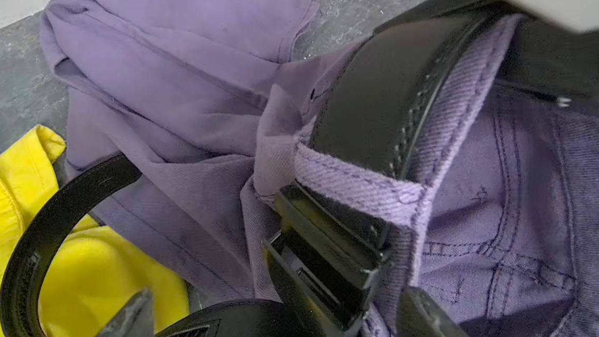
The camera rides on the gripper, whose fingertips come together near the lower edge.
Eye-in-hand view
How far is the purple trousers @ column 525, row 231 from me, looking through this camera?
I'd say 17.6 centimeters.
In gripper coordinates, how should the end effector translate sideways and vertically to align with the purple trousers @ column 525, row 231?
Go 12.4 centimeters right and 3.9 centimeters down.
